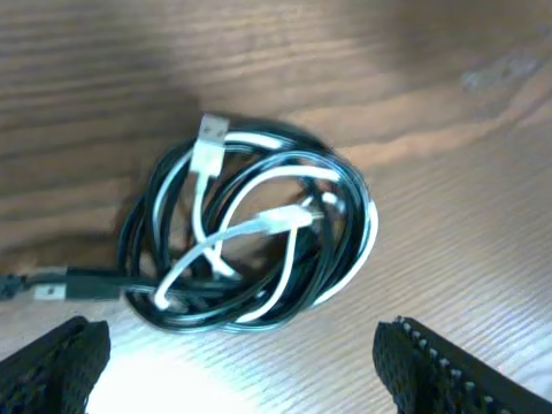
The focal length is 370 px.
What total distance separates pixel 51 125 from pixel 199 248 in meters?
0.087

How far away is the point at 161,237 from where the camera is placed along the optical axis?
0.168m

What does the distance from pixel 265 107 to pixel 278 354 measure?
133 mm

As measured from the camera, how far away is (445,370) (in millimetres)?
75

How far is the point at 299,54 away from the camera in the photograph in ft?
0.718

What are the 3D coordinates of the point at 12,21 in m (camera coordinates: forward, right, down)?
(0.156, -0.118, -0.083)

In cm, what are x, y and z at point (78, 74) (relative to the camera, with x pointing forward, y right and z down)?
(16.7, -9.2, -6.2)

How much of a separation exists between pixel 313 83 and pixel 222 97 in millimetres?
57

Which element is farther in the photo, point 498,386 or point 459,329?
point 459,329

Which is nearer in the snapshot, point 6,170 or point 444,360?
point 444,360

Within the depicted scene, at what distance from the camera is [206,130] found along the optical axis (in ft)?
0.546

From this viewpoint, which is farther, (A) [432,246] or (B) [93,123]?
(A) [432,246]

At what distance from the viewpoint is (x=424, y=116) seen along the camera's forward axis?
10.07 inches

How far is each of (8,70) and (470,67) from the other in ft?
0.947

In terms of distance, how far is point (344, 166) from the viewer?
0.204 metres

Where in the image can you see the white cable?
(253, 224)

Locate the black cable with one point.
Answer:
(137, 240)

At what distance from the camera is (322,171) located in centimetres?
20.0

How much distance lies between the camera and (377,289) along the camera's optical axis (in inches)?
8.96
